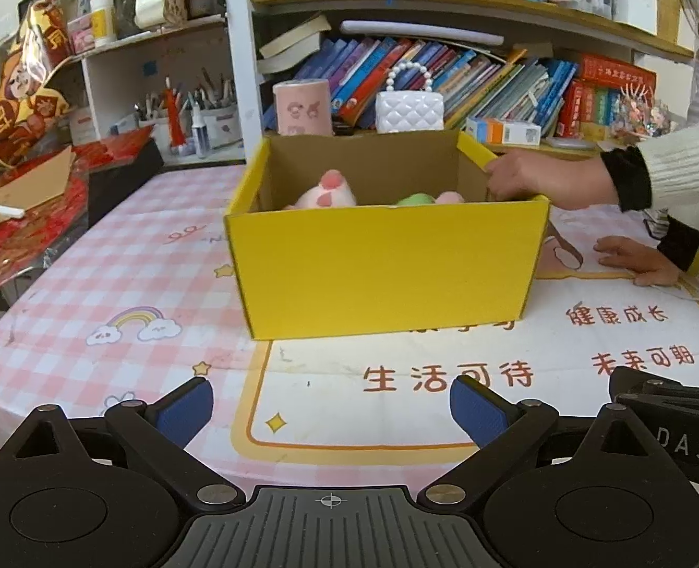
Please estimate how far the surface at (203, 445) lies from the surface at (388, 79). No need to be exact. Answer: 64 cm
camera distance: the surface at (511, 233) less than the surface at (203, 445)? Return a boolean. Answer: false
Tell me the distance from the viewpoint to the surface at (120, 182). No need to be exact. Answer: 61 cm
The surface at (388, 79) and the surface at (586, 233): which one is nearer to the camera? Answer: the surface at (586, 233)
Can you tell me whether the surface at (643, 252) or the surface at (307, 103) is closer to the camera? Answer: the surface at (643, 252)
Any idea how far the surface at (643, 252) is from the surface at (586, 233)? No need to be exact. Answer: 9 cm
